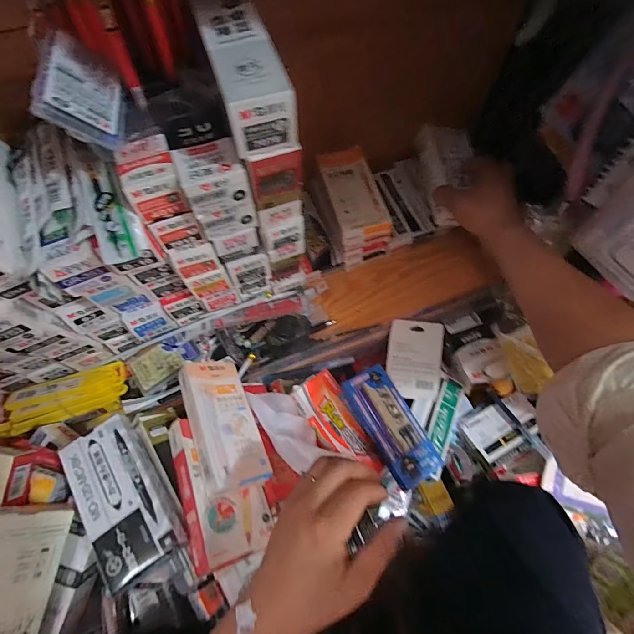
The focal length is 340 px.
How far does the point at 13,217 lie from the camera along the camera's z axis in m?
0.318

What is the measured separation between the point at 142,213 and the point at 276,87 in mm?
155

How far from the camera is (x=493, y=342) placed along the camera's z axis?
521 mm

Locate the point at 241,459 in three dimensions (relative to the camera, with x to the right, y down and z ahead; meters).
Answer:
(-0.080, 0.151, 0.365)

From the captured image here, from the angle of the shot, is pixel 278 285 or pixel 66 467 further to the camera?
pixel 278 285

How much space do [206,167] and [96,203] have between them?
100 millimetres

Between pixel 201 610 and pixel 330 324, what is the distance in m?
0.360

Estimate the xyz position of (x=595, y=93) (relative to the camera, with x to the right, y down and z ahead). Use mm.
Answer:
(295, -237, 363)

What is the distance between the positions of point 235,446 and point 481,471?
43.9 cm

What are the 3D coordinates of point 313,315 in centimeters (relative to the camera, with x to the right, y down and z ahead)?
(-0.6, -0.2, 51.2)

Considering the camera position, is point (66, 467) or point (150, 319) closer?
point (66, 467)

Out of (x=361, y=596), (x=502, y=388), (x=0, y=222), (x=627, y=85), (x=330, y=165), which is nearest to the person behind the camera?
(x=361, y=596)

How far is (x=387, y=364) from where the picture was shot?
50.9cm

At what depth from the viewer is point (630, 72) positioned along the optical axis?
33.4 centimetres

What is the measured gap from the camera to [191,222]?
333 mm

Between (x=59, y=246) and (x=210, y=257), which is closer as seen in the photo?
(x=59, y=246)

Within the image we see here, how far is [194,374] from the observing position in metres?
0.402

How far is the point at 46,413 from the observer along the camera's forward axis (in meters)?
0.426

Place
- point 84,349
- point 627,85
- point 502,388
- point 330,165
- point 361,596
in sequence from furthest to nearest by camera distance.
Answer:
1. point 502,388
2. point 330,165
3. point 84,349
4. point 627,85
5. point 361,596

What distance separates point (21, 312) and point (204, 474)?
245 millimetres

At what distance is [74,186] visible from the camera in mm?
308

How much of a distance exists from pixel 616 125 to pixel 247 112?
0.382 m

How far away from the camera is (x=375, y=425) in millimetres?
462
